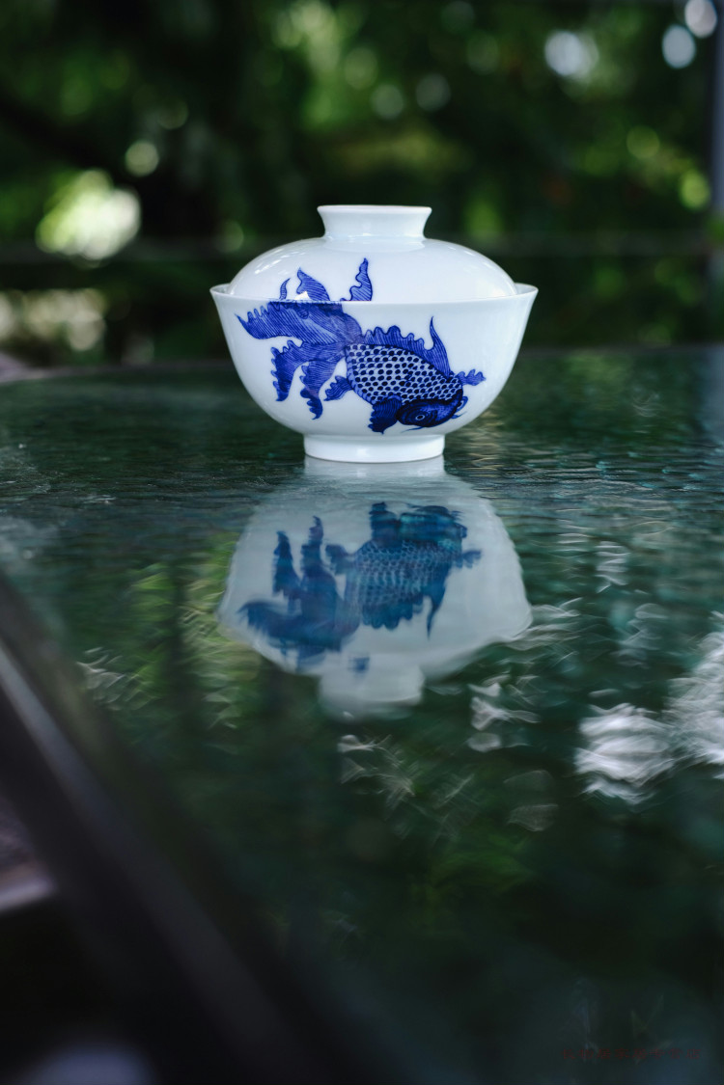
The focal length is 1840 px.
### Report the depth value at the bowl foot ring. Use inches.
Approx. 24.8 inches

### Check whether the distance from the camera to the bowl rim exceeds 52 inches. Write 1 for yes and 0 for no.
0

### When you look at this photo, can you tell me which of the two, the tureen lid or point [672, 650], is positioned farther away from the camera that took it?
The tureen lid

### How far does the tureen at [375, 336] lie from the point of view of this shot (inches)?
Approx. 23.8 inches

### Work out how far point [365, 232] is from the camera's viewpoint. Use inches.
Approx. 24.6 inches

